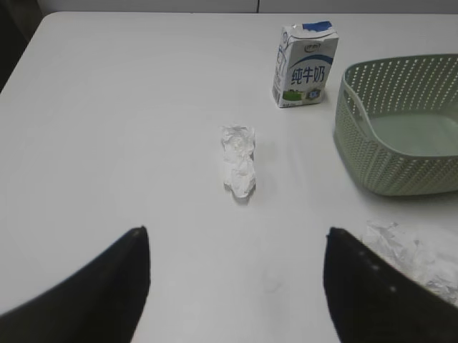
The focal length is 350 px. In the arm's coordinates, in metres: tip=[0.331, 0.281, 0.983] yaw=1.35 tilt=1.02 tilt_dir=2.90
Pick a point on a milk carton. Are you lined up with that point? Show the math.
Milk carton: pixel (308, 46)
Going straight down, the gripper lands: below the picture
Error right in the picture: about 0.094 m
Error up in the picture: about 0.324 m
Picture right, in the arm's axes = (cos(yaw), sin(yaw)) = (cos(1.35), sin(1.35)) = (0.219, 0.976)
Picture up, in the arm's axes = (-sin(yaw), cos(yaw)) = (-0.976, 0.219)
Move = error right * picture right + error up * picture up = 0.094 * (0.219, 0.976) + 0.324 * (-0.976, 0.219) = (-0.296, 0.163) m
New position = tip + move = (0.331, 0.281) + (-0.296, 0.163) = (0.035, 0.444) m
Distance to move = sqrt((-0.296)^2 + 0.163^2) = 0.338 m
Lined up (within 0.02 m)? 0.338 >= 0.02, so no
